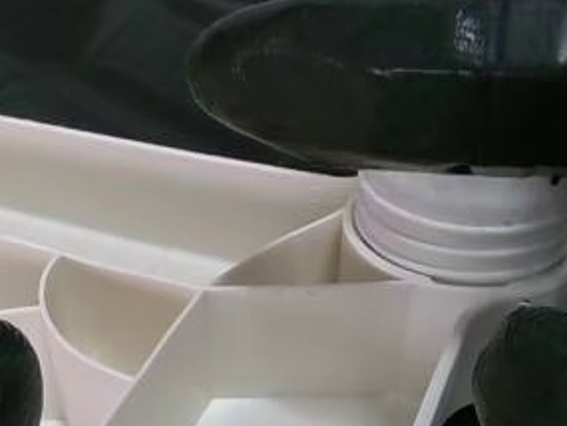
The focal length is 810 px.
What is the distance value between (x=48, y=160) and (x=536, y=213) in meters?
0.114

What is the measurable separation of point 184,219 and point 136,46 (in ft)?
0.577

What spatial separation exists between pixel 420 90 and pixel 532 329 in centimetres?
3.7

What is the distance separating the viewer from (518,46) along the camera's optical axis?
4.33 inches

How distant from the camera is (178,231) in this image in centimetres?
19.4

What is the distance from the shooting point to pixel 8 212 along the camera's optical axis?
20.7 cm

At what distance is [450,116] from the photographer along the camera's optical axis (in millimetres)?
113

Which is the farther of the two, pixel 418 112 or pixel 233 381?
pixel 233 381

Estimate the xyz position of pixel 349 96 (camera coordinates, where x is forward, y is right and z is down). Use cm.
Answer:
(11.4, 0.9, -1.6)

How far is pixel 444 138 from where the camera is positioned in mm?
115

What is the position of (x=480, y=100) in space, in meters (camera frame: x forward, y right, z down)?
(0.112, 0.026, -0.014)

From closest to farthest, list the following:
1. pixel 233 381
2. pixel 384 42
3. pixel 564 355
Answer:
1. pixel 564 355
2. pixel 384 42
3. pixel 233 381

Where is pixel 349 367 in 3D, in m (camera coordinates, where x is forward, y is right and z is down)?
(0.155, 0.013, 0.030)

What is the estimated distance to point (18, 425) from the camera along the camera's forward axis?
0.089m

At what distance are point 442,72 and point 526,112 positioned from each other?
0.013 metres

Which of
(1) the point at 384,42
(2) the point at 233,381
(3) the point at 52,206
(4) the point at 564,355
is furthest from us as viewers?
(3) the point at 52,206

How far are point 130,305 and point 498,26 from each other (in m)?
0.090

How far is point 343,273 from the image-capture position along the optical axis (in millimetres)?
164

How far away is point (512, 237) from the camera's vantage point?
0.143 m

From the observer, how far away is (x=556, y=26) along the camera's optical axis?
0.111 meters

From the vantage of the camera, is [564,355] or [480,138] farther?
[480,138]

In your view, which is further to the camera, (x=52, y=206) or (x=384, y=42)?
(x=52, y=206)
